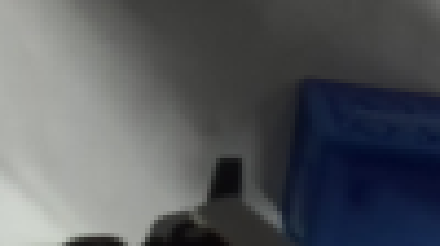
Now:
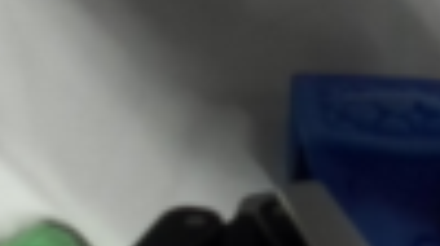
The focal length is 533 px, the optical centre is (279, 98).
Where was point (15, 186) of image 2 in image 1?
[30, 215]
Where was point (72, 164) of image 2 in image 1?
[89, 191]
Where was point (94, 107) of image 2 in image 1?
[110, 131]
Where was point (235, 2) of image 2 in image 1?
[251, 19]
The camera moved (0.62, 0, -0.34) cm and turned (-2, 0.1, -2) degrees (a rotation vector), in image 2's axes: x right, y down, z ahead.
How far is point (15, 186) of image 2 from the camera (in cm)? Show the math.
Match in image 1: (30, 215)
Lens distortion: small
With the camera's turn undone = (30, 215) rotated by (2, -0.1, 2) degrees = (27, 187)
Parallax in x = 27 - 15 = 12 px
Pixels from centre = 27 - 279 = -252 px
Depth = (focal length · move right - pixels from centre · move ahead) / parallax = (533 · 0.62 - (-252) · (-0.34)) / 12 = (330.46 - 85.68) / 12 = 244.78 / 12 = 20.4 cm
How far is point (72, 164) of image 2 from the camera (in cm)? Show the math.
Match in image 1: (89, 191)
Lens distortion: small
With the camera's turn undone = (89, 191) rotated by (2, -0.1, 2) degrees = (86, 165)
Parallax in x = 86 - 72 = 14 px
Pixels from centre = 86 - 279 = -193 px
Depth = (focal length · move right - pixels from centre · move ahead) / parallax = (533 · 0.62 - (-193) · (-0.34)) / 14 = (330.46 - 65.62) / 14 = 264.84 / 14 = 18.9 cm
